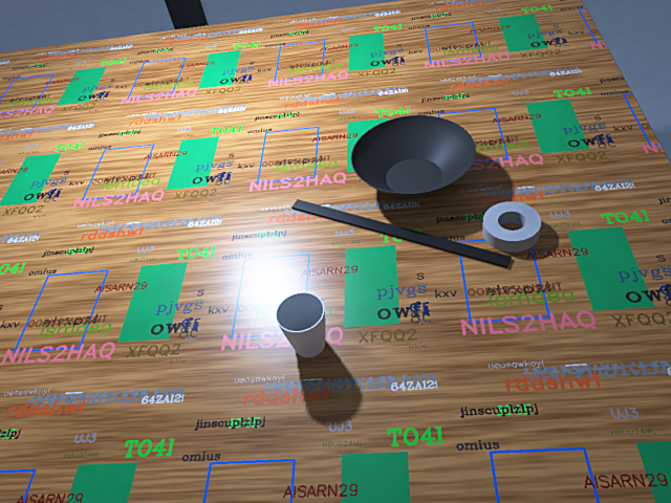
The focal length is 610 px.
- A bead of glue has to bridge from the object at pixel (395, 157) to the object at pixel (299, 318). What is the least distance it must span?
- ~0.18 meters
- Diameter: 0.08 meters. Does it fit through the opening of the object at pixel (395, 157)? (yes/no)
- yes
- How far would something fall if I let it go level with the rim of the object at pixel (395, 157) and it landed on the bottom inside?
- ~0.04 meters
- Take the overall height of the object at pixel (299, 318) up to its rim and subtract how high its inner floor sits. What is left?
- ~0.05 meters
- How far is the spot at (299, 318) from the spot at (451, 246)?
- ~0.20 meters
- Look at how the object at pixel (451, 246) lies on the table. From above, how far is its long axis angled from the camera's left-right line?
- ~28°
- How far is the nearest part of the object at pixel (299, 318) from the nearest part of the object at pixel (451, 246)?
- ~0.16 meters
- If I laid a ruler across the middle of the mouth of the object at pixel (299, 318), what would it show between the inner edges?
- ~0.05 meters
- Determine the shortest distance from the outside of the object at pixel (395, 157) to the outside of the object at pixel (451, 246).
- ~0.04 meters
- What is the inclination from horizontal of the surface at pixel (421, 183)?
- ~0°
